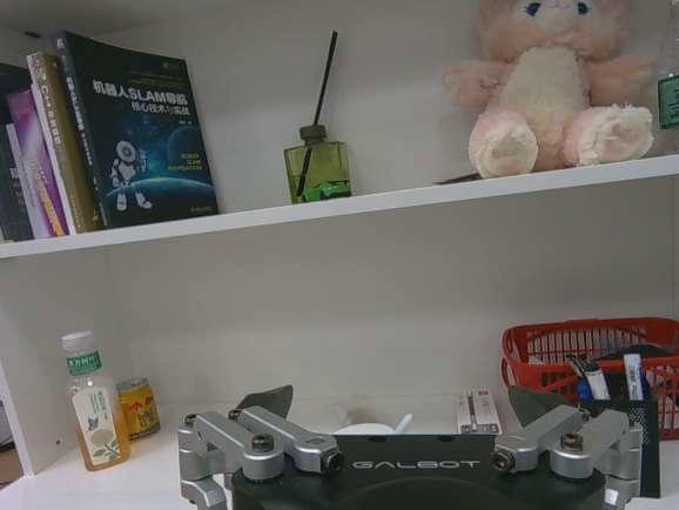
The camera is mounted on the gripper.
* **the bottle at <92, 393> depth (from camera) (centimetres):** 66.0
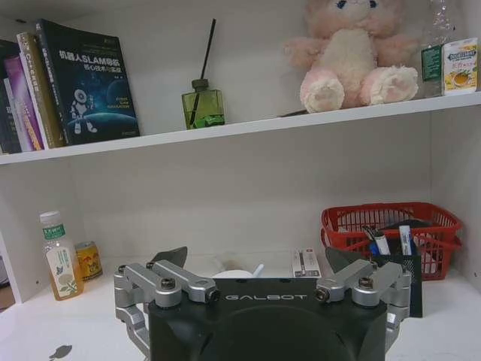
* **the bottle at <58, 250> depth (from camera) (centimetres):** 66.0
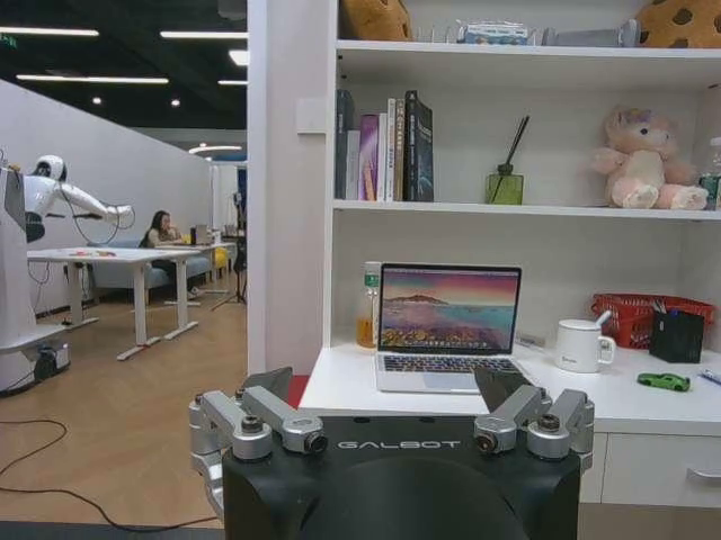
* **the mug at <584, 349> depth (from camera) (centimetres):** 89.9
